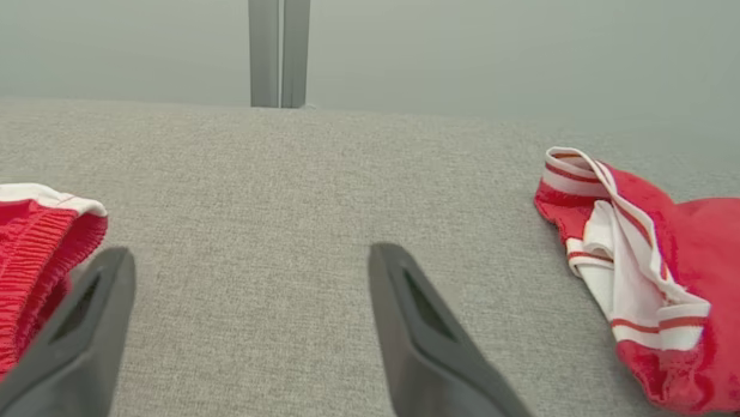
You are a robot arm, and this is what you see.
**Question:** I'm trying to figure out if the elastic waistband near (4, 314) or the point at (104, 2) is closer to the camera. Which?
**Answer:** the elastic waistband near (4, 314)

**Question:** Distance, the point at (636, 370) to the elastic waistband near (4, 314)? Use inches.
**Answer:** 9.3 inches

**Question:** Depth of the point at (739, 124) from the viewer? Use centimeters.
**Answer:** 79.9 centimeters

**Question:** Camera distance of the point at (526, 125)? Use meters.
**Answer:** 0.495 meters

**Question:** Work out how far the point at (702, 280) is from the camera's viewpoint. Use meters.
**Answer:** 0.286 meters

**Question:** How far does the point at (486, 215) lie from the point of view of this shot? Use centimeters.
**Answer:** 35.6 centimeters

